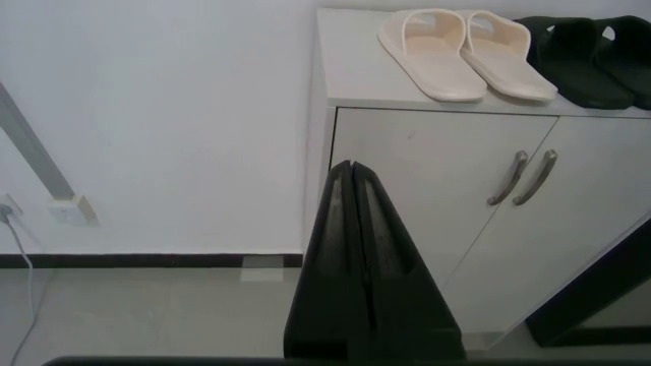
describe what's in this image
A black gripper points toward a white two-door cabinet with a pale pair and a dark pair of slippers on top, next to a white wall with a cable plugged in at the left.
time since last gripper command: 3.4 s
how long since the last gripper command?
3.4 s
depth of the white cabinet at pixel x=346, y=61
(in centimetres) Digits only.
32.4
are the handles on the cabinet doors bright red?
No, they're silver-grey.
